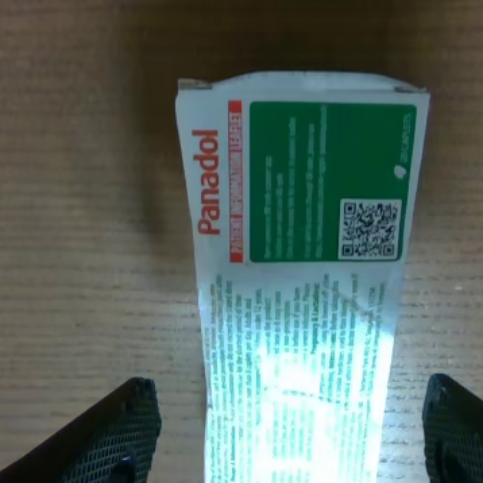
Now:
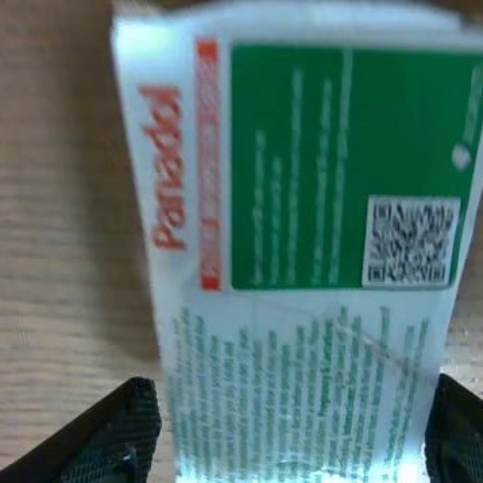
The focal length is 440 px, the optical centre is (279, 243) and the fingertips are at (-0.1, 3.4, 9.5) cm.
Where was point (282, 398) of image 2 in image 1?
[285, 340]
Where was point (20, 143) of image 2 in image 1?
[92, 167]
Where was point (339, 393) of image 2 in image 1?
[324, 336]
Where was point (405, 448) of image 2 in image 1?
[374, 382]
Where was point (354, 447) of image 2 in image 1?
[336, 378]
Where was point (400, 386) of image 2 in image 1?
[367, 332]
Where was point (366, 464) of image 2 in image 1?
[346, 392]
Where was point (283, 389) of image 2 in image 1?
[286, 333]
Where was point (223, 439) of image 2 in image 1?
[244, 372]
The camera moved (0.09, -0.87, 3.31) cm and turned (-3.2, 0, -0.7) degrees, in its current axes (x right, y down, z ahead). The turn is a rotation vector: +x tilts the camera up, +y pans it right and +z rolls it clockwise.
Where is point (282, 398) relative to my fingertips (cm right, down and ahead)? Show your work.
Same point in image 1: (285, 340)
Lens distortion: small
With the camera's turn undone = (285, 340) rotated by (3.2, 0, 0.7) degrees = (284, 315)
Parallax in y = 315 − 398 = -83 px
Pixels from centre = 315 − 243 = 72 px
Depth = (focal length × move down − pixels from centre × move ahead) / parallax = (440 × (-0.87) − 72 × 3.31) / (-83) = (-382.8 − 238.32) / (-83) = -621.12 / (-83) = 7.5 cm
Right of the camera = (x − centre x) × depth / focal length = (282 − 279) × 7.5 / 440 = 0.1 cm
Down from the camera = (y − centre y) × depth / focal length = (398 − 243) × 7.5 / 440 = 2.6 cm
Offset = (right, down, depth) − fingertips = (0.1, 2.6, 7.5) − (-0.1, 3.4, 9.5) = (0.2, -0.8, -2.0) cm
Between the fingers? maybe
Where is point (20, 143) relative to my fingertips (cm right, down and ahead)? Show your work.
Same point in image 1: (92, 167)
Lens distortion: small
With the camera's turn undone = (92, 167) rotated by (3.2, 0, 0.7) degrees = (91, 139)
Parallax in x = 91 − 20 = 71 px
Pixels from centre = 91 − 279 = -188 px
Depth = (focal length × move right − pixels from centre × move ahead) / parallax = (440 × 0.09 − (-188) × 3.31) / 71 = (39.6 − (-622.28)) / 71 = 661.88 / 71 = 9.3 cm
Right of the camera = (x − centre x) × depth / focal length = (20 − 279) × 9.3 / 440 = -5.5 cm
Down from the camera = (y − centre y) × depth / focal length = (143 − 243) × 9.3 / 440 = -2.1 cm
Offset = (right, down, depth) − fingertips = (-5.5, -2.1, 9.3) − (-0.1, 3.4, 9.5) = (-5.4, -5.5, -0.2) cm
Between the fingers? no
